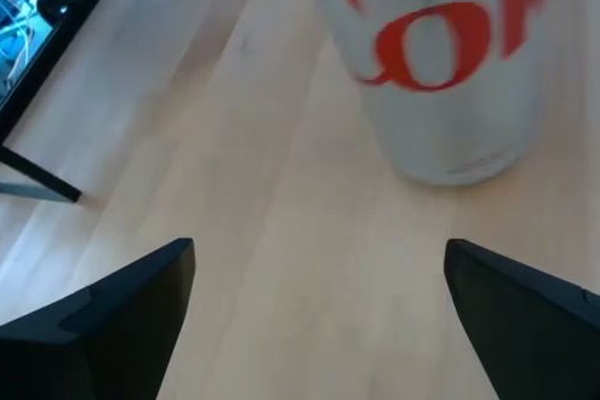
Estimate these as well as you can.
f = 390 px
Give the along-axis distance from the fingertip plane to the can at column 435, row 23. Answer in millimetres. Format: JSON
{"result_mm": 19}
to point at the can at column 435, row 23 how must the gripper move in left right and up down
Answer in millimetres. Format: JSON Use signs: + is right and up.
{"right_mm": 32, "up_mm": 61}
